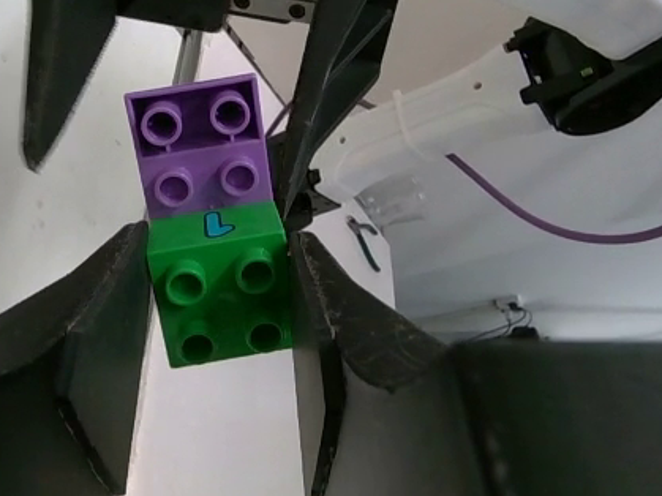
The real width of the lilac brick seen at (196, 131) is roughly 3.0 cm.
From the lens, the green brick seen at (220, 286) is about 14.0 cm away.
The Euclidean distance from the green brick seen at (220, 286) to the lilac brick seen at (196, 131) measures 3.8 cm.
